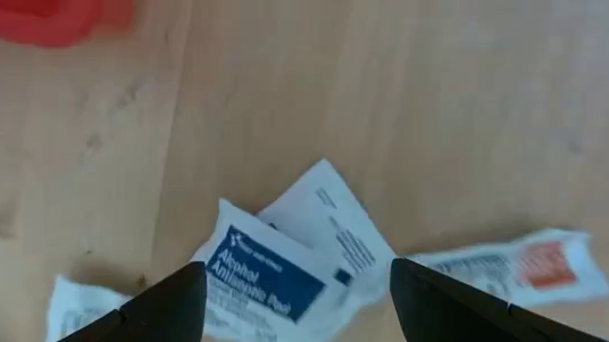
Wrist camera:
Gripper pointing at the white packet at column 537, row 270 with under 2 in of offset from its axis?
No.
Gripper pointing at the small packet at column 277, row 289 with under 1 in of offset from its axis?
Yes.
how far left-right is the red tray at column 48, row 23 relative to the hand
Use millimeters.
About 44 mm to the left, I think.
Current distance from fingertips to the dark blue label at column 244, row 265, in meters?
roughly 0.019 m
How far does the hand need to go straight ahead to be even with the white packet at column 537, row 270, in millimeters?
About 17 mm.
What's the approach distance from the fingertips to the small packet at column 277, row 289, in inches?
0.3 in or so.
